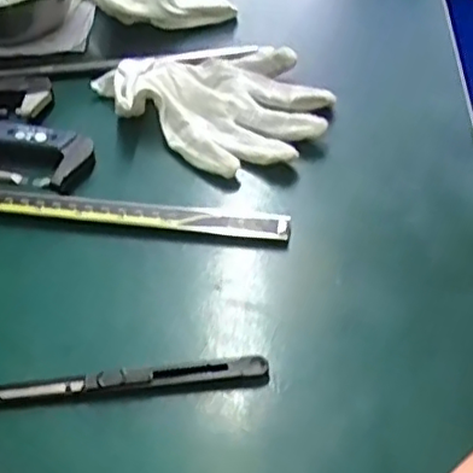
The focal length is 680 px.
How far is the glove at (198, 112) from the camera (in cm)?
44.0
